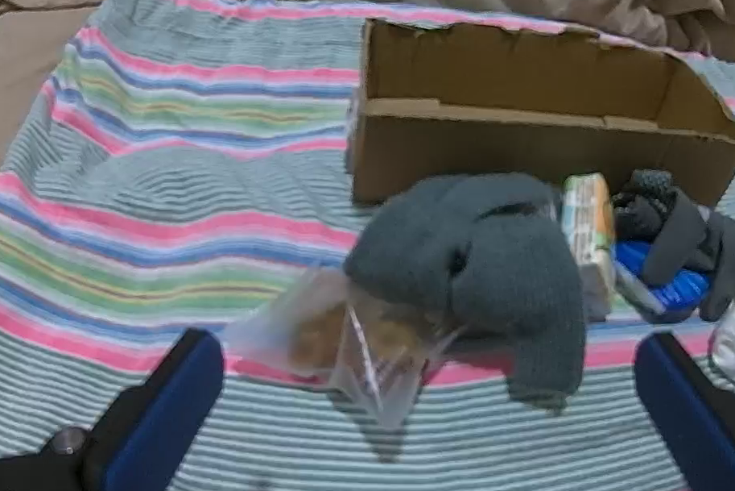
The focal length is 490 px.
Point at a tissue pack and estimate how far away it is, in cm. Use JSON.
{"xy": [591, 234], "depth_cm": 23.4}
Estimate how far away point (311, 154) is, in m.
0.329
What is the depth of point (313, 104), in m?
0.381
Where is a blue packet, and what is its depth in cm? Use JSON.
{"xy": [671, 290], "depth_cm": 25.0}
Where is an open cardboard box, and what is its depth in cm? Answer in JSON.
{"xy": [542, 137], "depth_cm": 26.0}
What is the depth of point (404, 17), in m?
0.441
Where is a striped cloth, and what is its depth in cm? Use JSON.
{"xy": [148, 177], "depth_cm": 28.7}
